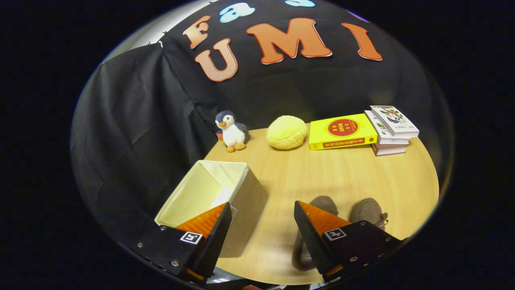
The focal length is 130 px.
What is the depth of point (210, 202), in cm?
40.6
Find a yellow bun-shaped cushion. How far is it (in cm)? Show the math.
Location: (287, 132)
Opposite edges: (266, 132), (306, 132)
Span in pixels = 306 − 266 = 40 px
Actual span ≈ 15.6 cm
Depth = focal length × actual span / span in pixels = 130 × 15.6 / 40 = 50.7 cm
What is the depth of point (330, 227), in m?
0.078
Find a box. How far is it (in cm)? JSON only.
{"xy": [219, 182], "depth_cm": 44.4}
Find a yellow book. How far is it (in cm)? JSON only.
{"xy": [346, 131], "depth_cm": 41.9}
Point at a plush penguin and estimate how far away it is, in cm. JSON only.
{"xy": [235, 132], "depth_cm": 61.7}
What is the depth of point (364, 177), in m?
0.310
